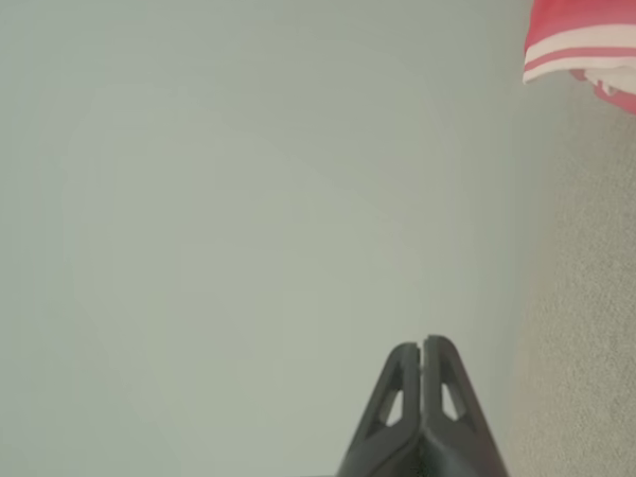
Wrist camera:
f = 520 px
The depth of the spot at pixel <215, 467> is 88.0 centimeters.
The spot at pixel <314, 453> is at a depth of 85.0 centimeters.
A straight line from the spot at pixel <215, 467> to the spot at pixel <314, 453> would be 16.4 centimeters long.
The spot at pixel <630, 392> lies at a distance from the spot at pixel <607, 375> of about 2.3 centimeters.
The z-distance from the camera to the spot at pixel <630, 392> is 21.6 centimeters.
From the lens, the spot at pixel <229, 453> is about 86.0 centimeters away.
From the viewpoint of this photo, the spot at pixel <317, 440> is 83.6 centimeters away.
